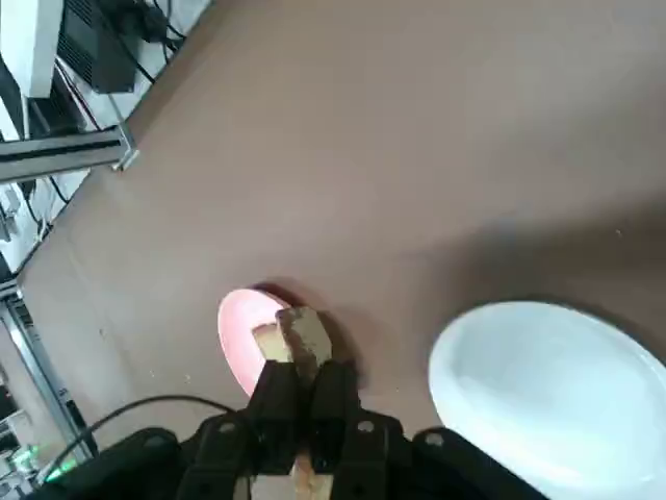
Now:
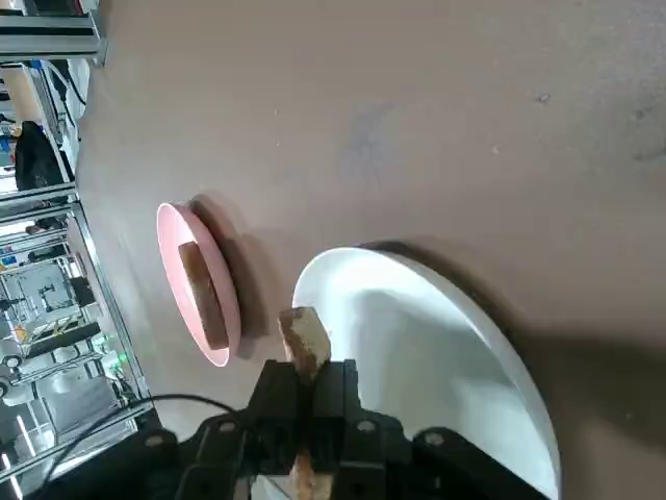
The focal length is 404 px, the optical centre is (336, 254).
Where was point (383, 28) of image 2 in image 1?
[523, 161]
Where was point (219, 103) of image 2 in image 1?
[320, 203]
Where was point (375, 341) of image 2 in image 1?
[513, 368]
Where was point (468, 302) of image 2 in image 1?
[615, 325]
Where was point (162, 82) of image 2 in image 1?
[230, 185]
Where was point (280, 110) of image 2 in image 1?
[405, 209]
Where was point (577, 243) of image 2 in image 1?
out of view
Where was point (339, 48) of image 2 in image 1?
[479, 170]
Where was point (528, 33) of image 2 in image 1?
[643, 171]
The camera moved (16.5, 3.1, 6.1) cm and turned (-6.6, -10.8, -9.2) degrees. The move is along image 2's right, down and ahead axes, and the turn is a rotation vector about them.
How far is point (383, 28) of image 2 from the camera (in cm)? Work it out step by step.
Same point in image 1: (523, 161)
Lens distortion: small
Corrected for the turn = (523, 161) rotated by (6.6, 10.8, 9.2) degrees = (653, 139)
Disparity in x = 653 - 383 = 270 px
Pixels from centre = 653 - 336 = 317 px
Depth = (focal length · move right - pixels from centre · move ahead) / disparity = (404 · 16.5 - 317 · 6.1) / 270 = (6666 - 1933.7) / 270 = 4732.3 / 270 = 17.5 cm
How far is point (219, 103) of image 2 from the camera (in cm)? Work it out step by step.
Same point in image 1: (320, 203)
Lens distortion: small
Corrected for the turn = (320, 203) rotated by (6.6, 10.8, 9.2) degrees = (409, 158)
Disparity in x = 409 - 219 = 190 px
Pixels from centre = 409 - 336 = 73 px
Depth = (focal length · move right - pixels from centre · move ahead) / disparity = (404 · 16.5 - 73 · 6.1) / 190 = (6666 - 445.3) / 190 = 6220.7 / 190 = 32.7 cm
